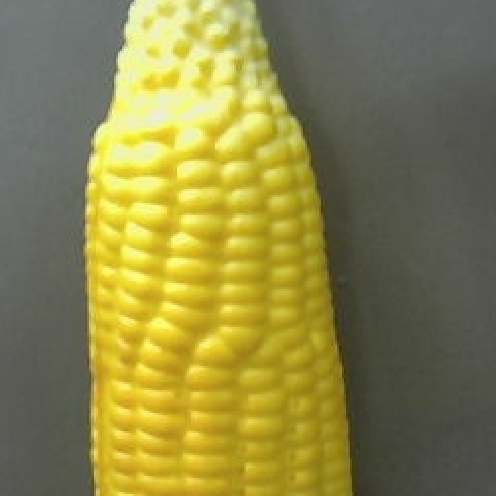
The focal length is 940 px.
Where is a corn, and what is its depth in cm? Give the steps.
Location: (220, 429)
Endpoints: (90, 326), (332, 311)
Span in the image = √((332 - 90)² + (326 - 311)²) = 242 px
Physical span ≈ 4.2 cm
Depth = focal length × physical span / span in the image = 940 × 4.2 / 242 = 16.3 cm
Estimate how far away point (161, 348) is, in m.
0.153
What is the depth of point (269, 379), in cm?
15.4
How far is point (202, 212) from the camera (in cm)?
15.0
